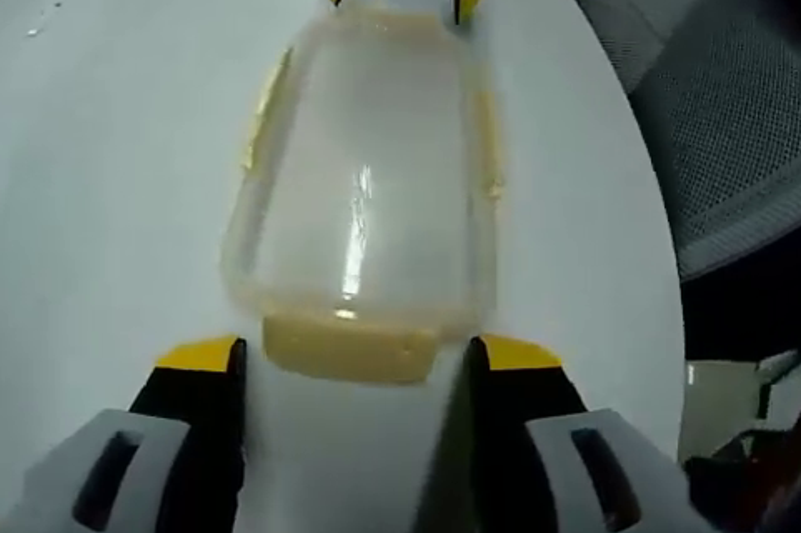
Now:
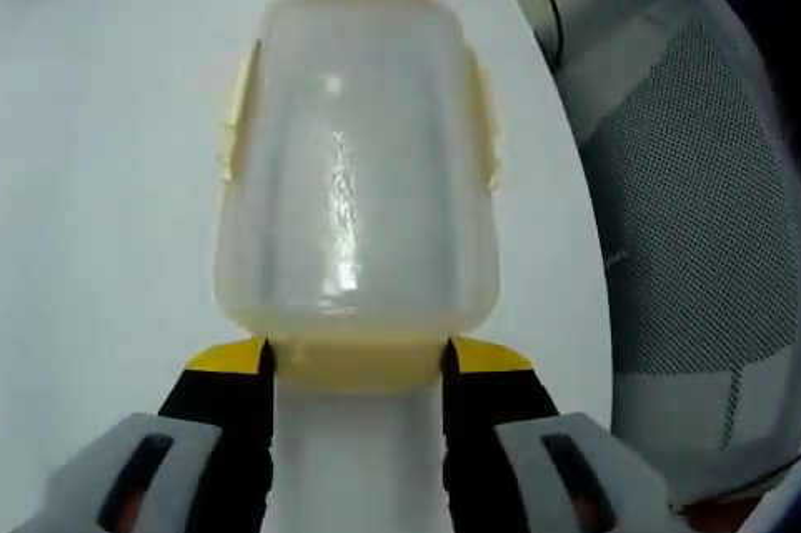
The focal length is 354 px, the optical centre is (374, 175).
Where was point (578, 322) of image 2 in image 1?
[580, 51]
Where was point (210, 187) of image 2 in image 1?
out of view
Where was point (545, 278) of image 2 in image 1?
[543, 20]
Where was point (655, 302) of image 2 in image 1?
[656, 74]
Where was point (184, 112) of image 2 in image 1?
out of view
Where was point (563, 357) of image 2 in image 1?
[571, 65]
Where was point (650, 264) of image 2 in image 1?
[643, 51]
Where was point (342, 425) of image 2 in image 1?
[368, 50]
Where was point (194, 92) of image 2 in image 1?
out of view
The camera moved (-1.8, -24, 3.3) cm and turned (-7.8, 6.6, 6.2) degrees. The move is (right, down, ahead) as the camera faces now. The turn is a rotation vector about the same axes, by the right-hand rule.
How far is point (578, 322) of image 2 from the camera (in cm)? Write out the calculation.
Match in image 1: (580, 51)
Lens distortion: too large to triangulate
Depth by eye ≈ 19.4 cm
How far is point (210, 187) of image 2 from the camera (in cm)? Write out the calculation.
Match in image 1: out of view, so can't triangulate
Depth by eye ≈ 20.9 cm
